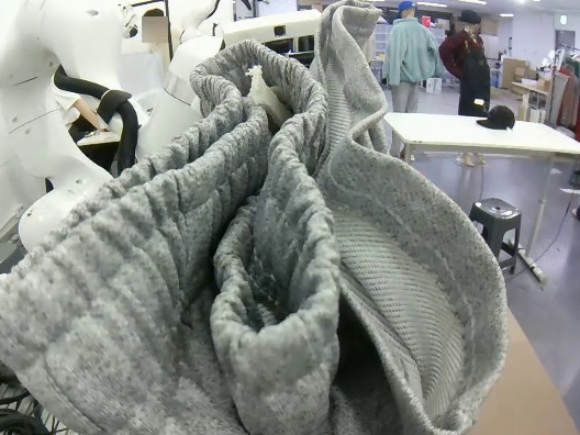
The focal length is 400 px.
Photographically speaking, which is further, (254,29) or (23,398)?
(23,398)

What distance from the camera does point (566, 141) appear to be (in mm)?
1832

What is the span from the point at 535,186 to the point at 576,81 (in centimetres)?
167.6

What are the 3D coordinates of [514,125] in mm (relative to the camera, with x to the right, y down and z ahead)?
(1349, -558, 2087)

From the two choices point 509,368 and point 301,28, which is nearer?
point 301,28

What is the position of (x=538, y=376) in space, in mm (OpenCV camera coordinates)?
(414, 254, 529)

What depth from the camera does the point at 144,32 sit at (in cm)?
223.3

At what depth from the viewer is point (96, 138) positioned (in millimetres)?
2160

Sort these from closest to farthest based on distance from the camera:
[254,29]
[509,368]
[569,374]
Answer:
[254,29], [509,368], [569,374]

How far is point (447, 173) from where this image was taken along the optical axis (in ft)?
12.177

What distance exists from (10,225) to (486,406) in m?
3.637

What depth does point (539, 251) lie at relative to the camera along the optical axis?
7.955ft

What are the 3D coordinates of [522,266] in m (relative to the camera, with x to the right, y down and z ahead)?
(1.523, 0.302, 2.287)

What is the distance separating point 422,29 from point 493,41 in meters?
2.706

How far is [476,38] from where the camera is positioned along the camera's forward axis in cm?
335.4

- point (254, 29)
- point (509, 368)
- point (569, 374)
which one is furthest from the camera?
point (569, 374)

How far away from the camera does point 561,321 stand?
1798 millimetres

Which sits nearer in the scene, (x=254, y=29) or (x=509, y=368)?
(x=254, y=29)

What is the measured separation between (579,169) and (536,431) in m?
3.915

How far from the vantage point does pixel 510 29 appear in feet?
16.494

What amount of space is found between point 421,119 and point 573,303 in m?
1.431

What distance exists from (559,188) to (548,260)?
1.421 metres

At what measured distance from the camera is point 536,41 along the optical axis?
5.031 meters
